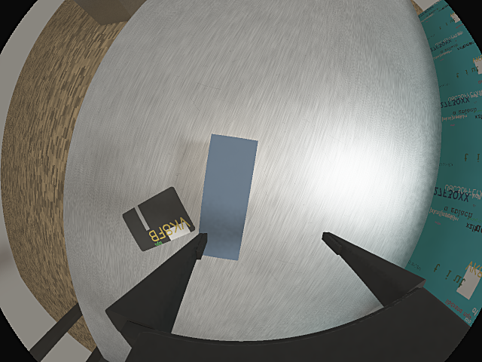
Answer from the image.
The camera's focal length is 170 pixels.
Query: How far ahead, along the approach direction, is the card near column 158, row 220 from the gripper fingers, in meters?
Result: About 0.065 meters
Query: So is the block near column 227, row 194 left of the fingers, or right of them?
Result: Left
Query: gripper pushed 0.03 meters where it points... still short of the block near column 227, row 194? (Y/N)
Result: N
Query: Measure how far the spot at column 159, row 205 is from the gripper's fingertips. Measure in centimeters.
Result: About 12.6 centimeters
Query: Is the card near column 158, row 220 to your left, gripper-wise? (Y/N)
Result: Y
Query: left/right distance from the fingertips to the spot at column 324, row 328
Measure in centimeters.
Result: Right: 13.5 centimeters
